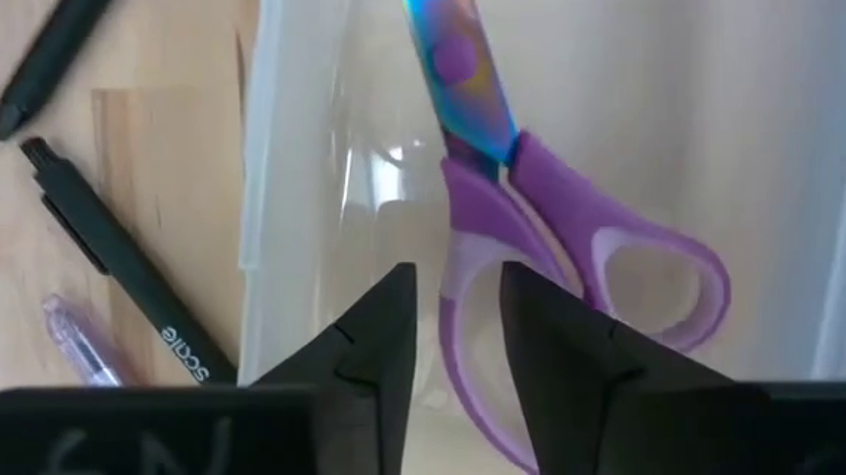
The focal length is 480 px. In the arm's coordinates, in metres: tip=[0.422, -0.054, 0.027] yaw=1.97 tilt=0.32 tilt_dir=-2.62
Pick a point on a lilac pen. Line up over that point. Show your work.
Lilac pen: at (80, 344)
Spot straight below the gripper: (469, 284)
Offset right in the image ≈ -0.113 m
Offset up in the image ≈ -0.023 m
Image right, in the arm's axes = (cos(yaw), sin(yaw)) = (cos(1.97), sin(1.97)) = (-0.389, 0.921)
Image up, in the arm's axes = (-sin(yaw), cos(yaw)) = (-0.921, -0.389)
Move = offset right · image right + offset up · image up = -0.113 · (-0.389, 0.921) + (-0.023) · (-0.921, -0.389) = (0.065, -0.095) m
New position = tip + move = (0.422, -0.054) + (0.065, -0.095) = (0.487, -0.149) m
Length of the move = √(0.065² + (-0.095)²) = 0.115 m
Already lined up (within 0.02 m)? 0.115 ≥ 0.02, so no
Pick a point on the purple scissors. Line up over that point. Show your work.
Purple scissors: at (594, 225)
Spot straight below the gripper: (469, 284)
Offset right in the image ≈ 0.029 m
Offset up in the image ≈ 0.015 m
Image right, in the arm's axes = (cos(yaw), sin(yaw)) = (cos(1.97), sin(1.97)) = (-0.389, 0.921)
Image up, in the arm's axes = (-sin(yaw), cos(yaw)) = (-0.921, -0.389)
Move = offset right · image right + offset up · image up = 0.029 · (-0.389, 0.921) + 0.015 · (-0.921, -0.389) = (-0.025, 0.021) m
New position = tip + move = (0.422, -0.054) + (-0.025, 0.021) = (0.397, -0.033) m
Length of the move = √((-0.025)² + 0.021²) = 0.033 m
Already lined up (within 0.02 m)? 0.033 ≥ 0.02, so no
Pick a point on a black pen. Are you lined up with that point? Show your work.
Black pen: at (74, 203)
Spot straight below the gripper: (469, 284)
Offset right in the image ≈ -0.112 m
Offset up in the image ≈ 0.018 m
Image right, in the arm's axes = (cos(yaw), sin(yaw)) = (cos(1.97), sin(1.97)) = (-0.389, 0.921)
Image up, in the arm's axes = (-sin(yaw), cos(yaw)) = (-0.921, -0.389)
Move = offset right · image right + offset up · image up = -0.112 · (-0.389, 0.921) + 0.018 · (-0.921, -0.389) = (0.027, -0.110) m
New position = tip + move = (0.422, -0.054) + (0.027, -0.110) = (0.449, -0.164) m
Length of the move = √(0.027² + (-0.110)²) = 0.113 m
Lined up (within 0.02 m)? 0.113 ≥ 0.02, so no
